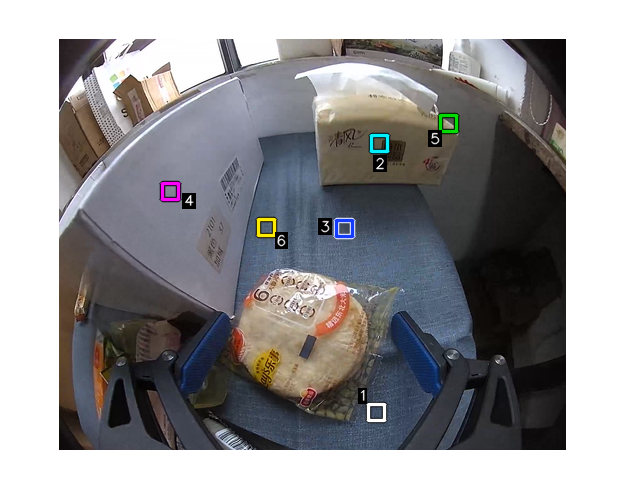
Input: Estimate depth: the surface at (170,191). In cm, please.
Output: 7.2 centimeters
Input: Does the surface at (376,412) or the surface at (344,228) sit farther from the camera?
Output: the surface at (344,228)
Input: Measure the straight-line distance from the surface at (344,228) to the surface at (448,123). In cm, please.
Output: 14.7 centimeters
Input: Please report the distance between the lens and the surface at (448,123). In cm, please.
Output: 11.0 centimeters
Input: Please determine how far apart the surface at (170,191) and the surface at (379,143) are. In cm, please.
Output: 15.5 centimeters
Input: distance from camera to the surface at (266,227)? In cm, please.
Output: 16.7 centimeters
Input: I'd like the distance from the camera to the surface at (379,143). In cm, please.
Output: 13.6 centimeters
